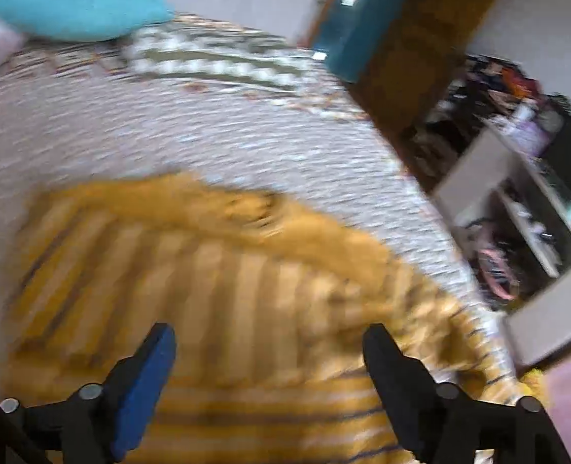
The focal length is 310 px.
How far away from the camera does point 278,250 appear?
1.121 ft

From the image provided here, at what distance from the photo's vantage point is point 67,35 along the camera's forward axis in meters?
0.45

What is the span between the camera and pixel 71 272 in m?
0.22

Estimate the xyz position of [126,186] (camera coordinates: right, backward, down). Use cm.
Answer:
(-17.6, -31.3, -5.2)

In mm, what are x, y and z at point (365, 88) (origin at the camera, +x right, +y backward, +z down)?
(837, -2927, -1482)

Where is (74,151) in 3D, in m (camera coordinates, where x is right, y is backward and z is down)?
(-0.273, -0.330, -0.108)

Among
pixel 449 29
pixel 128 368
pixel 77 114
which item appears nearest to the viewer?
pixel 128 368

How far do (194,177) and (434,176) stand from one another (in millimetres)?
2120

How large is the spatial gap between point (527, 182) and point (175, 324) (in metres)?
1.76

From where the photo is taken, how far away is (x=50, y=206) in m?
0.26

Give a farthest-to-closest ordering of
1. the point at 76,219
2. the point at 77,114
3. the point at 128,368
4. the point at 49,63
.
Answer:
1. the point at 49,63
2. the point at 77,114
3. the point at 76,219
4. the point at 128,368

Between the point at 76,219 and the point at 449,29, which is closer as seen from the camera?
the point at 76,219

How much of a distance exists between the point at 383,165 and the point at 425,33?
8.204 ft

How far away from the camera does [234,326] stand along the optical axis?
10.25 inches

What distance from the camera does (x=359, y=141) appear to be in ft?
2.22

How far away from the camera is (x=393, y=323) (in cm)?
33.0

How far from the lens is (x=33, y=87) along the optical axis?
14.67 inches

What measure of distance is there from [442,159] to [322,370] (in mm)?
2191

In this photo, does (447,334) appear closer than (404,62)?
Yes

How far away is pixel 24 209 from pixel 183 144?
24.0 cm

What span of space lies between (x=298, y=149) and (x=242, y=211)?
0.739ft

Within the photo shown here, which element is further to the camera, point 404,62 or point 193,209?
point 404,62

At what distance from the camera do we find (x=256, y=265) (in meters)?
0.32
